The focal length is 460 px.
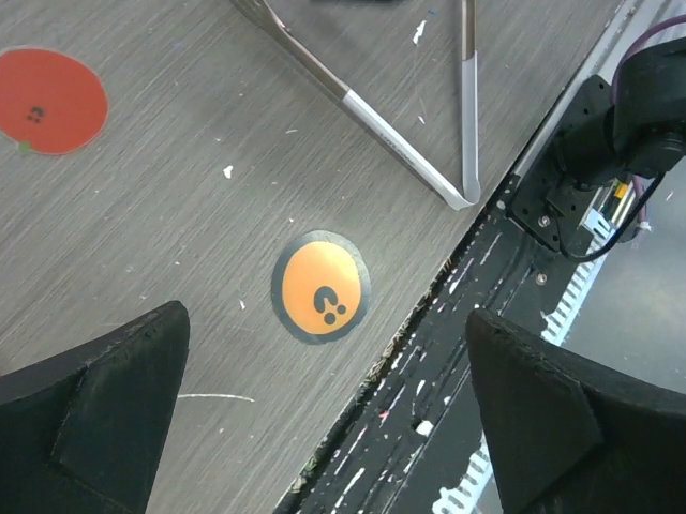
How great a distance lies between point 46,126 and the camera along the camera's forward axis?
1.090 feet

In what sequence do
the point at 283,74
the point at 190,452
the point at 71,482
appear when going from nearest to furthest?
the point at 71,482 < the point at 190,452 < the point at 283,74

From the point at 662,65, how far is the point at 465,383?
0.289 m

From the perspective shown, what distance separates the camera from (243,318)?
0.354 meters

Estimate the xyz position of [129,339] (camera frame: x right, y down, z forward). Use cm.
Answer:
(-5.0, 1.9, 10.7)

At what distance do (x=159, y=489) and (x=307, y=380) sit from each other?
0.128m

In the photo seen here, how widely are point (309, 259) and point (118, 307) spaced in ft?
0.482

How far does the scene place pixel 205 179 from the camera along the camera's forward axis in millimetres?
362

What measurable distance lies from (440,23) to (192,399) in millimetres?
410

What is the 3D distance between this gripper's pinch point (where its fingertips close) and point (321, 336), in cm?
22.5

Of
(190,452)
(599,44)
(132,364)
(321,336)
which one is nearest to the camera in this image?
(132,364)

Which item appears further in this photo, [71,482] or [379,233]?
[379,233]

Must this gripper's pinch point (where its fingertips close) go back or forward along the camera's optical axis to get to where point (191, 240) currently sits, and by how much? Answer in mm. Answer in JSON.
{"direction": "forward", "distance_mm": 203}

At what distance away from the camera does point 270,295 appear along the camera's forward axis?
1.192ft

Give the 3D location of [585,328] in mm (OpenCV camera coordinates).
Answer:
(233, 68, 447)

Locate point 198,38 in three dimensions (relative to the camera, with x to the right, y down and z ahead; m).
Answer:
(-0.119, -0.181, 0.379)

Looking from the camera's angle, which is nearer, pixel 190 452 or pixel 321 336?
pixel 190 452

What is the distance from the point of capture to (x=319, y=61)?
40.7 cm

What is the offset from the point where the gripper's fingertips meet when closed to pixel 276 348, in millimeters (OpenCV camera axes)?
(-46, 52, 209)

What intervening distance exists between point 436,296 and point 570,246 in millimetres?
152

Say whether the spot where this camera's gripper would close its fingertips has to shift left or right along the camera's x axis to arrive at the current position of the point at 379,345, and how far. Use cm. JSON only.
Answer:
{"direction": "right", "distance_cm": 3.6}

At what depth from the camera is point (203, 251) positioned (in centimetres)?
35.3

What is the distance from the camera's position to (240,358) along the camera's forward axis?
34.9 centimetres

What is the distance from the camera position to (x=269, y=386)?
0.352m

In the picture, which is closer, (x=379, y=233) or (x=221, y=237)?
(x=221, y=237)

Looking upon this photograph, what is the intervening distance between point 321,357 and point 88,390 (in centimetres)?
28.9

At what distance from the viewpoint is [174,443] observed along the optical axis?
326 millimetres
